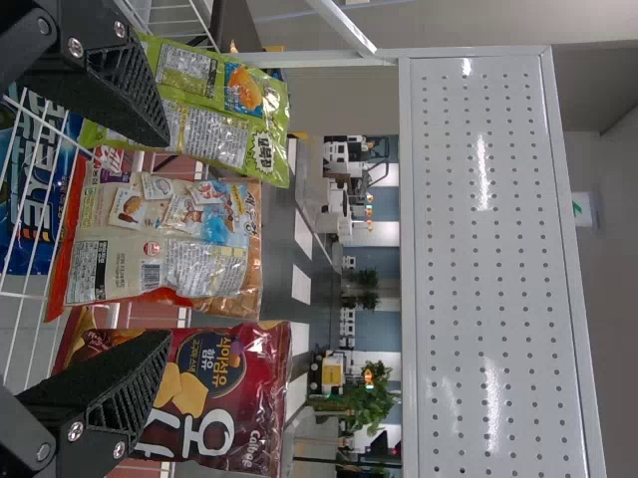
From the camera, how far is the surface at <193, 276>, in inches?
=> 15.7
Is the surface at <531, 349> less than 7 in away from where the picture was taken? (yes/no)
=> no
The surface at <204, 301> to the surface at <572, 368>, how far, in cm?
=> 38.5
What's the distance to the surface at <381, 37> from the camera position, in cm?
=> 183.4
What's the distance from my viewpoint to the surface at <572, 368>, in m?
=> 0.393
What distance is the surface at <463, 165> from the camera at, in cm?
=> 46.1
